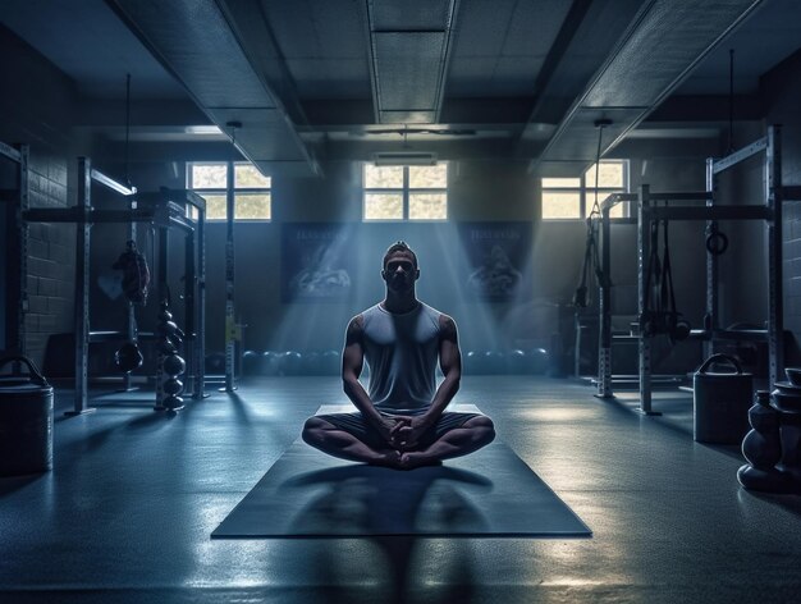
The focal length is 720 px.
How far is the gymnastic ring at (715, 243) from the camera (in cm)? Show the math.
Edges: (717, 227), (717, 256)
True size: about 22.3 cm
Apparent size = 256 - 227 = 29 px
Distance = focal length * true size / apparent size = 720 * 22.3 / 29 = 553.7 cm
